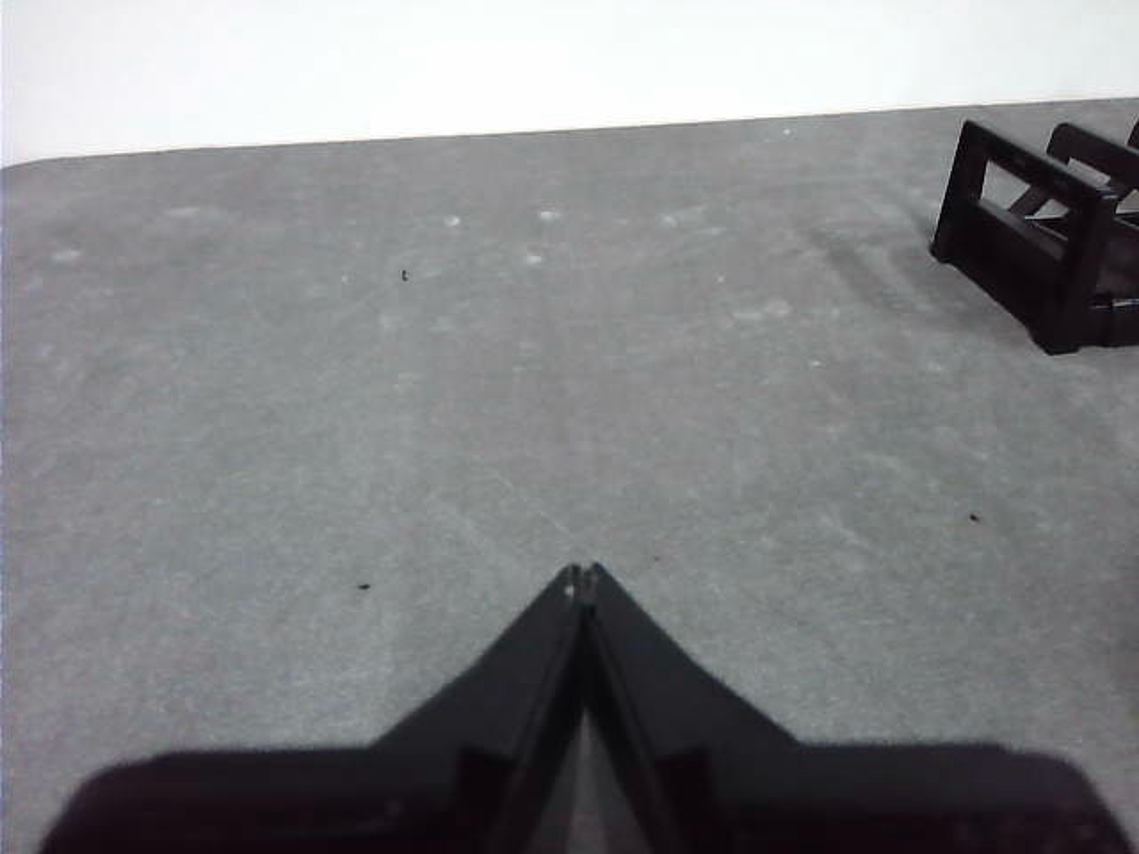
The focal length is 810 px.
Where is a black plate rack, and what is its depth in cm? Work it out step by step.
Location: (1042, 230)
Edge pixels: (1033, 152), (1033, 338)
Apparent size = 338 - 152 = 186 px
Real size ~ 8.9 cm
Distance from the camera = focal length * real size / apparent size = 810 * 8.9 / 186 = 38.8 cm
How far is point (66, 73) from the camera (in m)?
0.640
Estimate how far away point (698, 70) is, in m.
0.703
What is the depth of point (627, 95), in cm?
70.8
